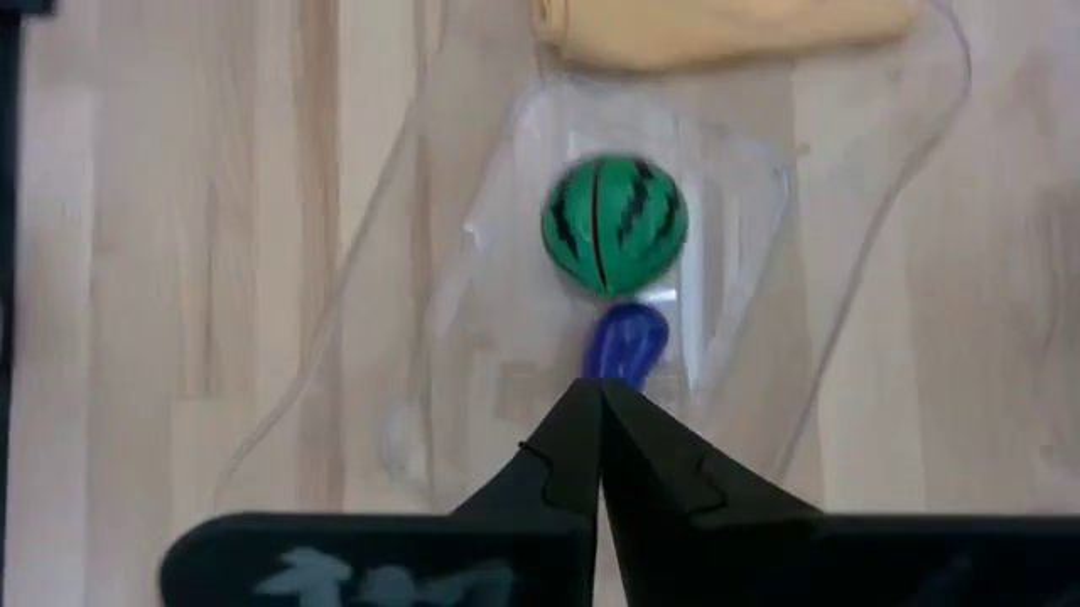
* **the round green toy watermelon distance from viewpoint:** 21.3cm
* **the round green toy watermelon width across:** 5.7cm
